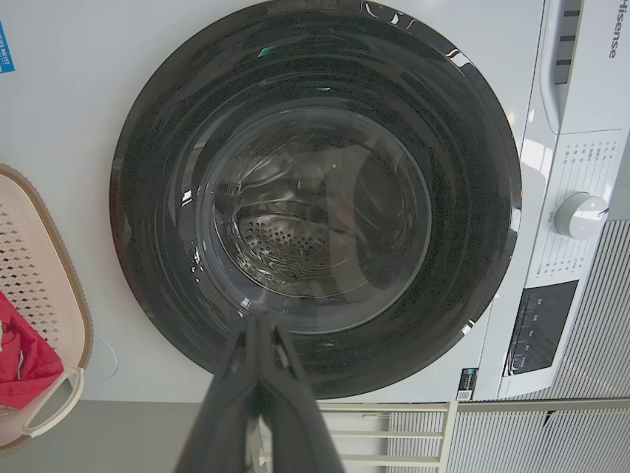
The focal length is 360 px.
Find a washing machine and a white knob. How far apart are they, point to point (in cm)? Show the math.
Washing machine: pixel (330, 163), depth ≈ 41.6 cm
White knob: pixel (580, 217), depth ≈ 38.1 cm
Gap in the image plane ≈ 27.7 cm
Depth gap = 41.6 − 38.1 = 3.5 cm
Straight-line distance = √(gap in the image plane² + depth gap²) = √(27.7² + 3.5²) = 27.9 cm
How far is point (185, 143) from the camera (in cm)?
38.9
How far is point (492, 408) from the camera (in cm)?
138.3
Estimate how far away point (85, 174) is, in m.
0.422
